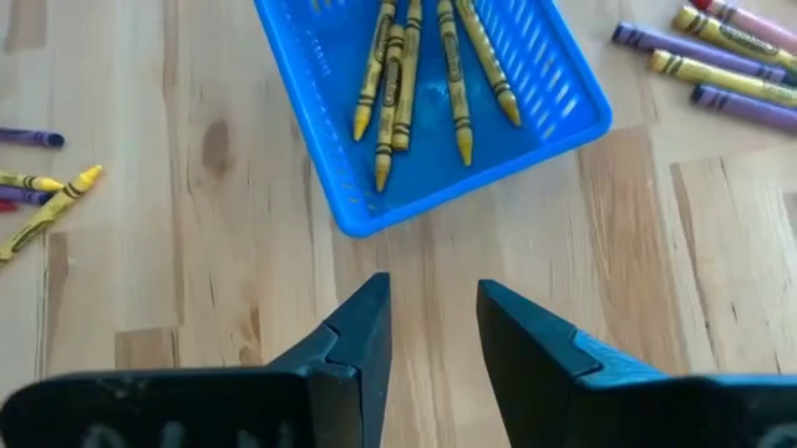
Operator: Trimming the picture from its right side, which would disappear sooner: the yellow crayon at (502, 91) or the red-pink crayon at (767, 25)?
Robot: The red-pink crayon
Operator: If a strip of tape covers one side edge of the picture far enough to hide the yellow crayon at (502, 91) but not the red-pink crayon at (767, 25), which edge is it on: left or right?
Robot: Left
